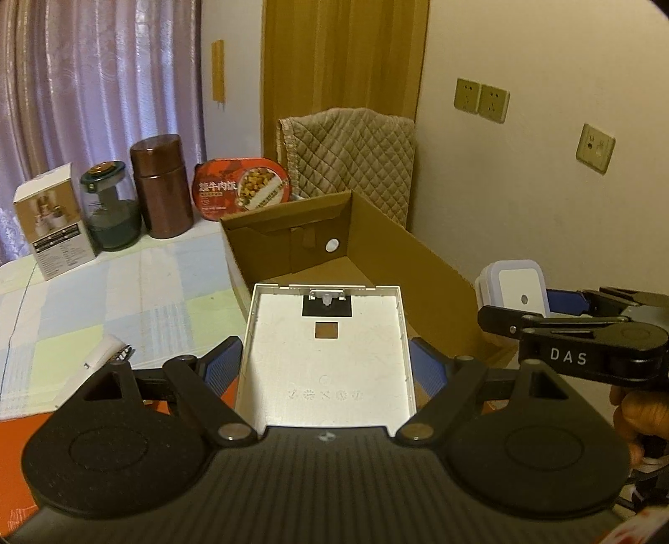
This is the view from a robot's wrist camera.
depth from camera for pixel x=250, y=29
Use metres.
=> Around 0.586 metres.
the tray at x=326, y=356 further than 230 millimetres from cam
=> No
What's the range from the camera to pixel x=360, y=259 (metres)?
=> Maybe 0.527 metres.
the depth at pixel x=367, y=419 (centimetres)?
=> 13.1 centimetres from the camera.
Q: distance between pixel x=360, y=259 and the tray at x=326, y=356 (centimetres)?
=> About 38.2 centimetres apart.
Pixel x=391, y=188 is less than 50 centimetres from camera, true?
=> No
